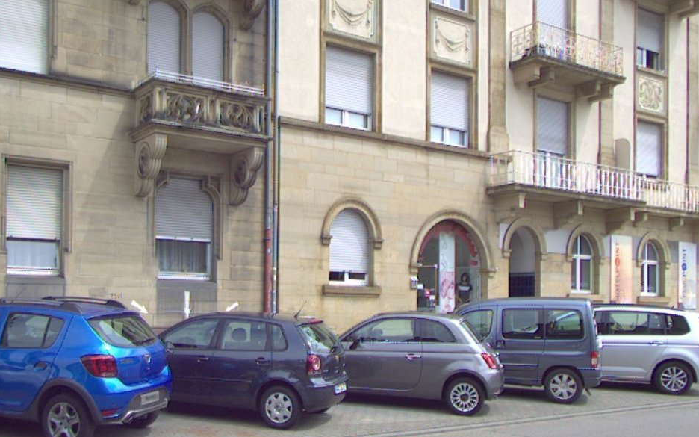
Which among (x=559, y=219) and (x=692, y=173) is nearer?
(x=559, y=219)

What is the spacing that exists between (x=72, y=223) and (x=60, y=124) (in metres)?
1.87

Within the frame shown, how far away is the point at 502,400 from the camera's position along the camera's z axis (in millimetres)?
12707

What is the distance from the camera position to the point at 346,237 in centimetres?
1856

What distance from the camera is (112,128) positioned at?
47.7ft

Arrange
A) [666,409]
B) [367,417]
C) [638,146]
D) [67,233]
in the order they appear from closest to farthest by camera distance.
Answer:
[367,417] → [666,409] → [67,233] → [638,146]

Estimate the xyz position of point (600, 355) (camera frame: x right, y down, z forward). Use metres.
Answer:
(4.93, 2.65, 15.48)

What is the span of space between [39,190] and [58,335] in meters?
6.73

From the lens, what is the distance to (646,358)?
604 inches

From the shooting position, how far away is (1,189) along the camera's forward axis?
13.2 m

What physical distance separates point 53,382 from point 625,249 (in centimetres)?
2150

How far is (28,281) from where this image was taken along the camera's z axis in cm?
1318

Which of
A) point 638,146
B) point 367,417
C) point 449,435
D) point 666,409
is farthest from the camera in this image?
point 638,146

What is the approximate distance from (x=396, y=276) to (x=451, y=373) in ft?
25.2

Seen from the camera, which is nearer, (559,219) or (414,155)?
(414,155)

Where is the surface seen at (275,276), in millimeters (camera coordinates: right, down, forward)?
(-1715, 1268, 16803)

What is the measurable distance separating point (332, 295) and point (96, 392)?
1050 centimetres

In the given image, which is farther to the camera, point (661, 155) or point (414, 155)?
point (661, 155)

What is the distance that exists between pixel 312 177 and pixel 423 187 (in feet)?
11.8

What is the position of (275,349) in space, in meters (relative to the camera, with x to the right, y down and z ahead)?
(-1.00, 1.69, 9.75)

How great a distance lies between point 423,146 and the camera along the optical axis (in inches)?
795

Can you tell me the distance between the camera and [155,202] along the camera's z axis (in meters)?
15.3

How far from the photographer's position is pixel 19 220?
13411 mm
